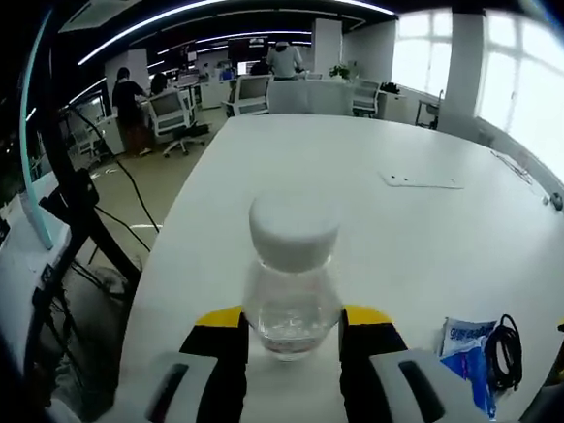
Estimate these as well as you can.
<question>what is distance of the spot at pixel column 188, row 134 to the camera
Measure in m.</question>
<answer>2.654 m</answer>
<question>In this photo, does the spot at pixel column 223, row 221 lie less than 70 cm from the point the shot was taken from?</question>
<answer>Yes</answer>
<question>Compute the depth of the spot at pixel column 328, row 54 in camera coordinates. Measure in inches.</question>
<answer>159.3 in</answer>
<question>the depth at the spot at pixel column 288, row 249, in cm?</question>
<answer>6.1 cm</answer>
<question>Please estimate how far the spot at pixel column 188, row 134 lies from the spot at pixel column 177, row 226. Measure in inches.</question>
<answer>113.6 in</answer>
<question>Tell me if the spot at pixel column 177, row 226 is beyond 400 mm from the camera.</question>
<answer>No</answer>
